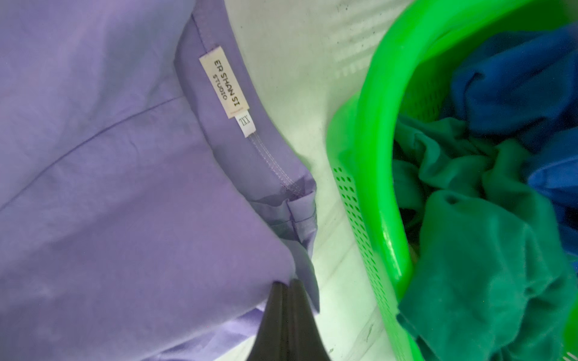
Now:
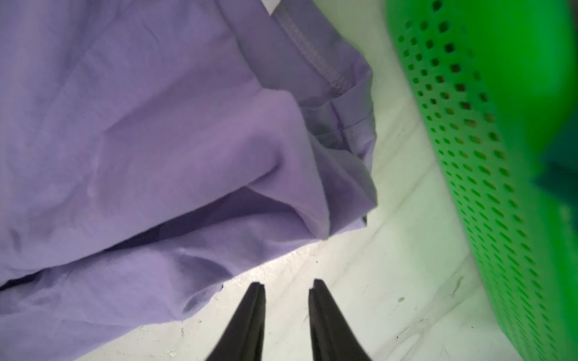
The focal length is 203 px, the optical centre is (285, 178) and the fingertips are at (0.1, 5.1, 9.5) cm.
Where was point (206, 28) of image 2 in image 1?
[186, 141]
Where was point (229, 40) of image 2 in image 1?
[207, 151]
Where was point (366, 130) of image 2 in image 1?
[311, 225]
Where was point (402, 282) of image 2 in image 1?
[332, 336]
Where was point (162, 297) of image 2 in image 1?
out of view
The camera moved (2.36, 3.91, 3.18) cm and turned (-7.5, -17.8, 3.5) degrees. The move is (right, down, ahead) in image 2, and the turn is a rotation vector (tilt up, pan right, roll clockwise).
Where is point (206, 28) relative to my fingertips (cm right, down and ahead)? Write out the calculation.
Same point in image 1: (186, 141)
Lens distortion: small
Without the rotation = (186, 141) rotated by (7.5, 17.8, -3.5) degrees = (251, 121)
Disparity in y = 121 - 28 = 93 px
Pixels from centre = 121 - 178 = -57 px
Depth = (focal length · move down - pixels from centre · move ahead) / disparity = (203 · 3.91 - (-57) · 3.18) / 93 = (793.73 - (-181.26)) / 93 = 974.99 / 93 = 10.5 cm
Right of the camera ≈ -4.1 cm
Down from the camera ≈ -7.3 cm
Offset = (right, down, depth) - fingertips = (-4.1, -7.3, 10.5) - (0.1, 5.1, 9.5) = (-4.2, -12.4, 1.0) cm
Would closing now pinch that exact spot? no
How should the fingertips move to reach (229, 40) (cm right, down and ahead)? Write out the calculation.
Same point in image 1: (207, 151)
Lens distortion: small
Without the rotation = (207, 151) rotated by (7.5, 17.8, -3.5) degrees = (270, 129)
Disparity in y = 129 - 40 = 89 px
Pixels from centre = 129 - 178 = -49 px
Depth = (focal length · move down - pixels from centre · move ahead) / disparity = (203 · 3.91 - (-49) · 3.18) / 89 = (793.73 - (-155.82)) / 89 = 949.55 / 89 = 10.7 cm
Right of the camera ≈ -3.0 cm
Down from the camera ≈ -6.8 cm
Offset = (right, down, depth) - fingertips = (-3.0, -6.8, 10.7) - (0.1, 5.1, 9.5) = (-3.1, -11.9, 1.2) cm
Would closing now pinch that exact spot? no
